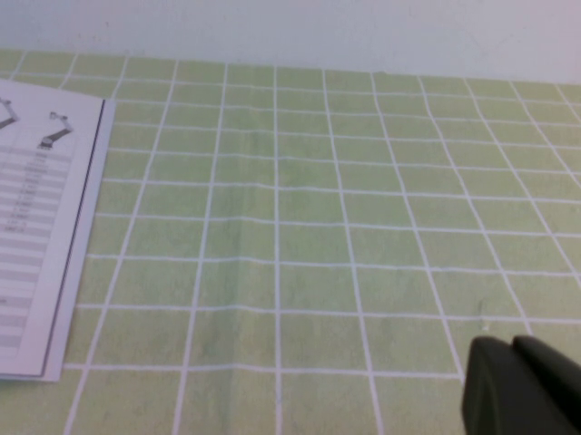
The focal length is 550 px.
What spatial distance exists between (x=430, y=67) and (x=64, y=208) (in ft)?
1.264

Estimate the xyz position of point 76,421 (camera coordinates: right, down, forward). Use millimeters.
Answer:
(-98, 89, 258)

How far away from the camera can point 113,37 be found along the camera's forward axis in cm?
54.4

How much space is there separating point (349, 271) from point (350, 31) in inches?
11.55

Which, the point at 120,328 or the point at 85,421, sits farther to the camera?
the point at 120,328

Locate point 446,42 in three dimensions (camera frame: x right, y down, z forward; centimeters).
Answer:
(15.5, -18.5, 54.7)

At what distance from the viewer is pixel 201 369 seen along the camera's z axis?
284 mm

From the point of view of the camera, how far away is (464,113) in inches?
20.25

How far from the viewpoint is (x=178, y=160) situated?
0.425 m

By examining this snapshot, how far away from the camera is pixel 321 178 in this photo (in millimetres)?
421

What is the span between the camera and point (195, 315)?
31.0 centimetres

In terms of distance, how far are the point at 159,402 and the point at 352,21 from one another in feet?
1.338

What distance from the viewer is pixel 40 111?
44.5 cm

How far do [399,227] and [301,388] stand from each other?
150 millimetres

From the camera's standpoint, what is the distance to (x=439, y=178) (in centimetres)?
43.3

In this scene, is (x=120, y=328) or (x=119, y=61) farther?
(x=119, y=61)

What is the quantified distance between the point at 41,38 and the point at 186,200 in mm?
284

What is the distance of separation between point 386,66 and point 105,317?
0.392 m

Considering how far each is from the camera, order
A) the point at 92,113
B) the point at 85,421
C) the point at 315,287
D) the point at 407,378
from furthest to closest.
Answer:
the point at 92,113 → the point at 315,287 → the point at 407,378 → the point at 85,421

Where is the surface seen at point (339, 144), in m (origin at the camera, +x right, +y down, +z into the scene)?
(0.043, -0.071, 0.460)

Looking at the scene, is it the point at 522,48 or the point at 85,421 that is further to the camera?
the point at 522,48

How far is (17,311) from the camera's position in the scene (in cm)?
29.8

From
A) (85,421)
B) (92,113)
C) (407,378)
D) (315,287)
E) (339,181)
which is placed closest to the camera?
(85,421)
